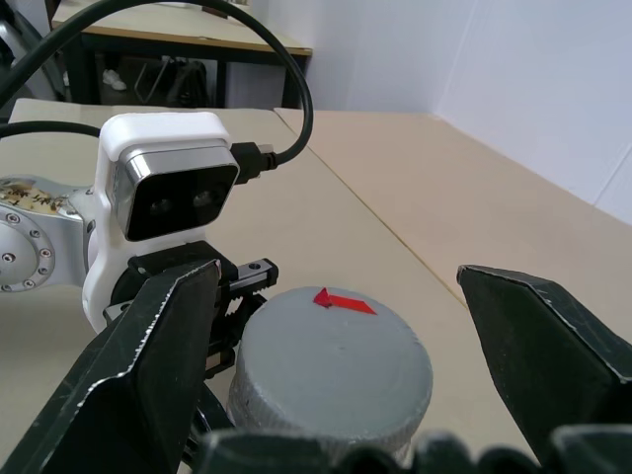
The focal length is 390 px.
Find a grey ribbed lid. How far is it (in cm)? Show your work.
Position in the image: (331, 370)
Endpoints: (240, 342), (429, 400)
Span in pixels = √((429 - 240)² + (400 - 342)²) = 198 px
Actual span ≈ 4.6 cm
Depth = focal length · actual span / span in pixels = 390 · 4.6 / 198 = 9.1 cm
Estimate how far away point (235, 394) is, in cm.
9.5
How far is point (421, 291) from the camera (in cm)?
35.5
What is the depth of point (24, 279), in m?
0.205
